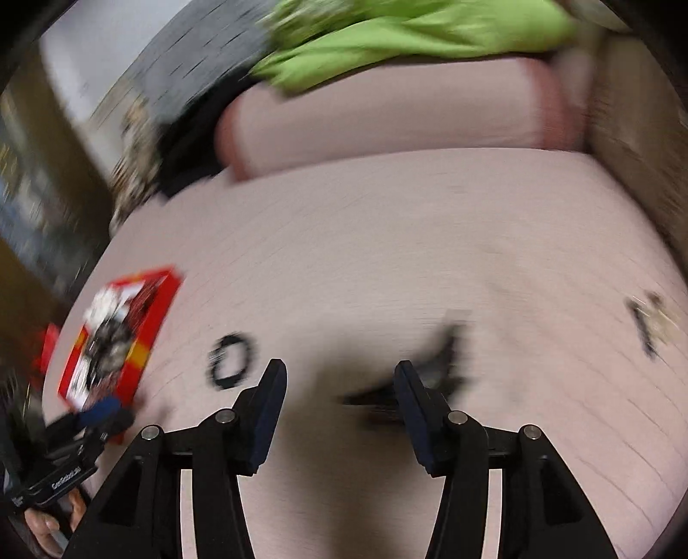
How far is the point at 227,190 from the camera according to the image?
0.531 m

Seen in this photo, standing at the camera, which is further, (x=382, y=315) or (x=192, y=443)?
(x=382, y=315)

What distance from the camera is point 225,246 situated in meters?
0.371

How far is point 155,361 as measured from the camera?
26.8cm

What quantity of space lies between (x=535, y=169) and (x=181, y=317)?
0.568m

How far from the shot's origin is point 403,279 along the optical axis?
247mm

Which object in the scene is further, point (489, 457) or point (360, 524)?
point (360, 524)

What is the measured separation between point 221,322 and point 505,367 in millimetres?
282

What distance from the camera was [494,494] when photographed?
0.117 m

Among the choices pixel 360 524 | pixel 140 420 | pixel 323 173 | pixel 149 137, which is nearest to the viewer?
pixel 360 524

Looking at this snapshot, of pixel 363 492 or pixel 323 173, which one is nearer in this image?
pixel 363 492

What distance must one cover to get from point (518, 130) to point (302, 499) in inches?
24.50

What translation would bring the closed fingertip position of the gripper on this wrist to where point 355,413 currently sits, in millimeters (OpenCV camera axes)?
(10, 49, 56)

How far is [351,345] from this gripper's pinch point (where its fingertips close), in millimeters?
93

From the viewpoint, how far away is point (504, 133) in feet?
1.176

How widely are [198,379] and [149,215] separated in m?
0.642

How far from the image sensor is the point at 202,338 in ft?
0.889

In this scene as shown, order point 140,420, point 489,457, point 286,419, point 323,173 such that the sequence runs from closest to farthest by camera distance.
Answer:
1. point 489,457
2. point 286,419
3. point 140,420
4. point 323,173

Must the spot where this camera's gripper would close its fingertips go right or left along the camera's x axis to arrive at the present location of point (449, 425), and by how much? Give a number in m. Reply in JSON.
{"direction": "right", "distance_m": 0.033}

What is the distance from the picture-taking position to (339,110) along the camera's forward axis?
0.411 metres

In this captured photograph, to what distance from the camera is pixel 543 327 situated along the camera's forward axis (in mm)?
175

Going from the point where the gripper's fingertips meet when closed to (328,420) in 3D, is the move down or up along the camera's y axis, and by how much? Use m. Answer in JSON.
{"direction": "down", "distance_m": 0.056}

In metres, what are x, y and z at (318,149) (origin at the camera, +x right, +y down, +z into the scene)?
(-0.044, -0.300, 0.476)

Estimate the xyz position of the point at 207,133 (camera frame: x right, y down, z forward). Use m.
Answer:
(-0.337, -0.418, 0.518)

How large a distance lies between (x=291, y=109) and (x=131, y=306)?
0.459m

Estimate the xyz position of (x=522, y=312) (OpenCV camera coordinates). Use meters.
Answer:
(0.156, 0.012, 0.189)

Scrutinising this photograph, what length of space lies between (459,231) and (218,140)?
1.950 ft
